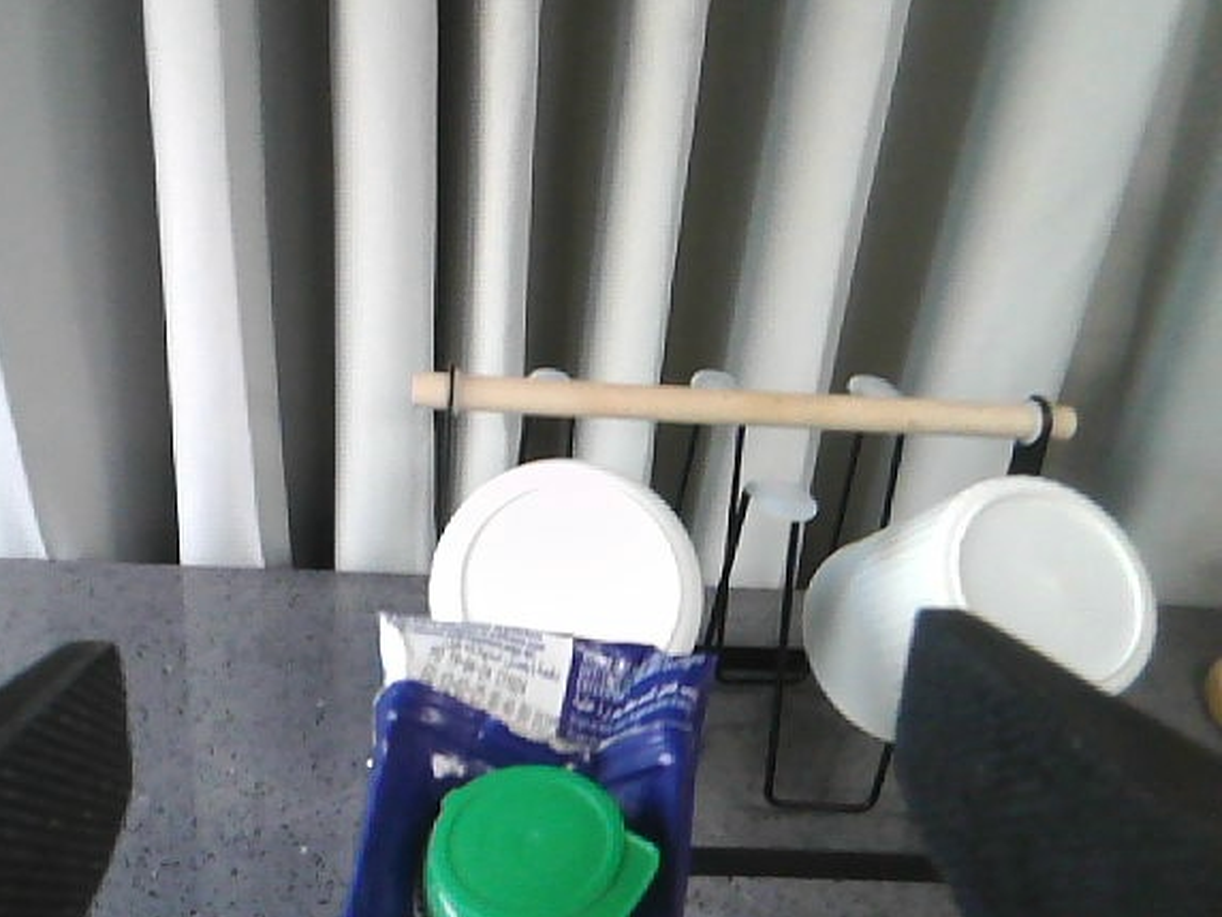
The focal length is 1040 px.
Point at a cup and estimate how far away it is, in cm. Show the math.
Position in the image: (1020, 550)
Edge pixels: (805, 639), (1143, 566)
Apparent span = √((1143 − 805)² + (639 − 566)²) = 346 px
Physical span ≈ 11.7 cm
Distance = focal length × physical span ÷ apparent span = 1040 × 11.7 ÷ 346 = 35.2 cm
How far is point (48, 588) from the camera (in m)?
0.53
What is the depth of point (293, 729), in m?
0.45
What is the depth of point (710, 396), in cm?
38.1
